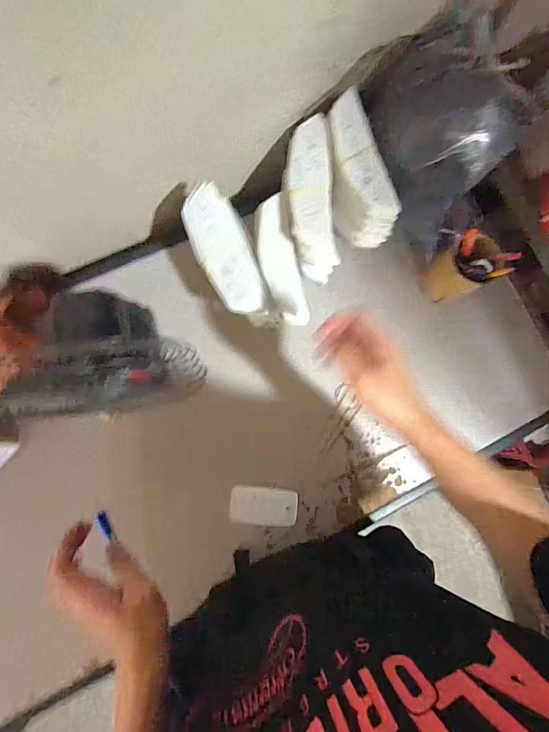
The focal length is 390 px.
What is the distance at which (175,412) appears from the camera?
62.1 cm

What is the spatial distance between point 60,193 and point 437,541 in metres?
0.822

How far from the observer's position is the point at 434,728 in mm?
202

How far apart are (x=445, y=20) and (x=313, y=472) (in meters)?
0.651

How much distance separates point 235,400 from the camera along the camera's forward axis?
2.153 ft

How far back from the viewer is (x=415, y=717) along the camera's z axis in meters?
0.210

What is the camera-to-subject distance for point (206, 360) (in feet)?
2.116

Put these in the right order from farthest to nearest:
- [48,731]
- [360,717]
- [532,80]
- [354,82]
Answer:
[48,731]
[354,82]
[532,80]
[360,717]

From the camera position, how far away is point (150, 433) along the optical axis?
59.8 centimetres

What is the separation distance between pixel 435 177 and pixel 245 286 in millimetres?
318

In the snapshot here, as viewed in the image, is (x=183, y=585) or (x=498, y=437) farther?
(x=498, y=437)

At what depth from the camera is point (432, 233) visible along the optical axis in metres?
0.597

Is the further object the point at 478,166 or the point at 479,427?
the point at 479,427

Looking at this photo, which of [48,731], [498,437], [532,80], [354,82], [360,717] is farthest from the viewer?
[48,731]

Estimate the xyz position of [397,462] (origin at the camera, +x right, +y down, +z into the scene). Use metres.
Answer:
(0.197, 0.155, 0.621)

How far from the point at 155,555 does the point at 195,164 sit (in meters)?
0.584

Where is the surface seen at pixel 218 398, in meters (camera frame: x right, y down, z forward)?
(-0.094, 0.055, 0.649)

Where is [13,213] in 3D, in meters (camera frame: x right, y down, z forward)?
(-0.348, -0.203, 0.516)

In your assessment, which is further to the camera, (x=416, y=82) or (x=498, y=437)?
(x=498, y=437)

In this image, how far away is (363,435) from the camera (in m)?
0.624

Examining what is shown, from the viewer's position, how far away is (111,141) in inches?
18.53

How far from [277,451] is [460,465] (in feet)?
1.077

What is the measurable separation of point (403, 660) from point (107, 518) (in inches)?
18.56
